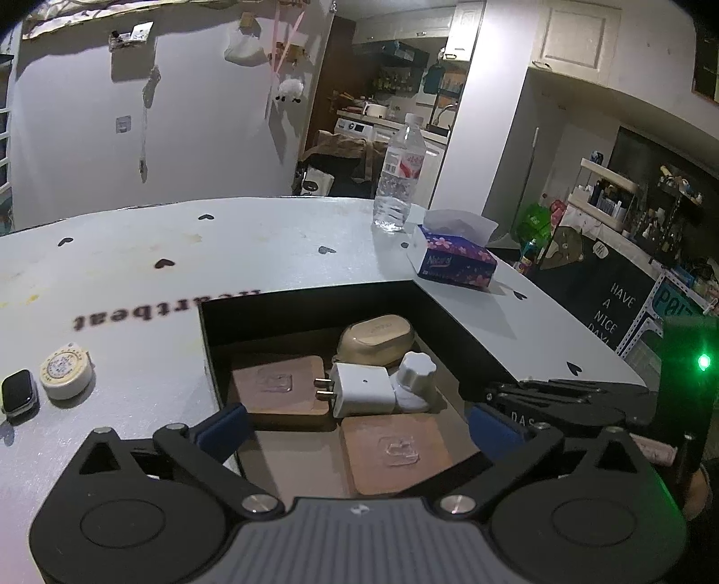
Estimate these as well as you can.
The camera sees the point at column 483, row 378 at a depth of 25.0 centimetres.
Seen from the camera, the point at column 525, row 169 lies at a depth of 159.5 centimetres.
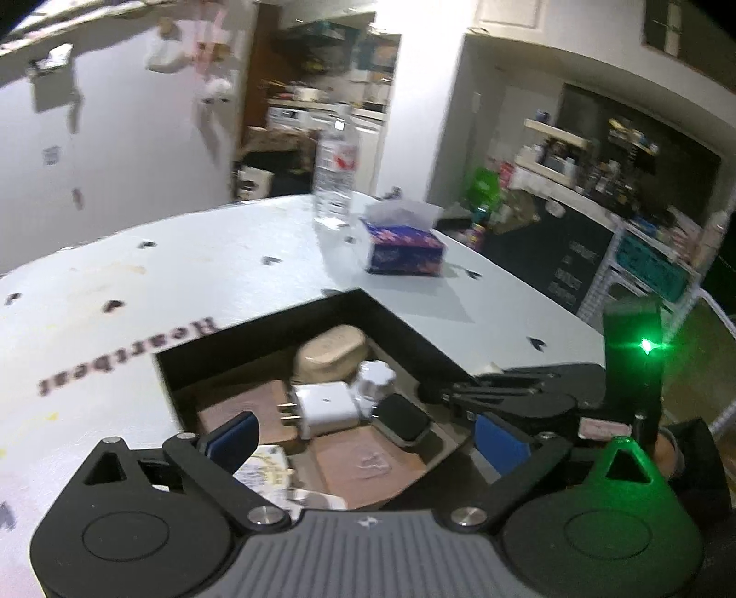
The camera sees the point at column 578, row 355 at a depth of 41.7 centimetres.
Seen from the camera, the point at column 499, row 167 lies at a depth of 180.3 centimetres.
